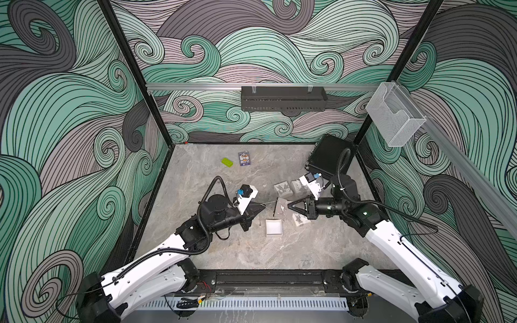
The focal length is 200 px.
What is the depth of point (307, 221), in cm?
89.1
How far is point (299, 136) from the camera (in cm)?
123.6
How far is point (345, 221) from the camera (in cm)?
56.5
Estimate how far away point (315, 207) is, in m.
0.627
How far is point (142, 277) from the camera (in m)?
0.441
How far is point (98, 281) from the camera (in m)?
0.418
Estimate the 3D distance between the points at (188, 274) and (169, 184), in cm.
52.6
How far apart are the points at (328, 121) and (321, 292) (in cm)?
86.5
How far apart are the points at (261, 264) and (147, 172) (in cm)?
73.8
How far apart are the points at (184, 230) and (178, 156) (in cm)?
72.4
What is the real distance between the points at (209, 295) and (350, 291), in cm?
52.0
